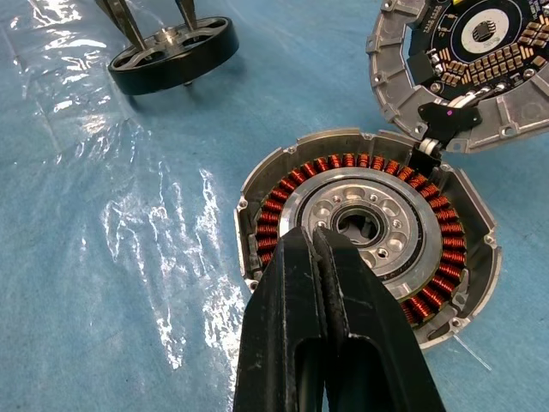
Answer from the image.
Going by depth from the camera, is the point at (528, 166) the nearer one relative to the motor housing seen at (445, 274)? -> No.
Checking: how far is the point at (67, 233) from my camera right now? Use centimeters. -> 16.0
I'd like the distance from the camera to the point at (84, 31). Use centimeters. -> 26.7
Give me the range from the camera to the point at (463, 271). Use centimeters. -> 11.7
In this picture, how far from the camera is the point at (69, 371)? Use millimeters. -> 126
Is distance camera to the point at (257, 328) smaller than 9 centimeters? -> Yes.
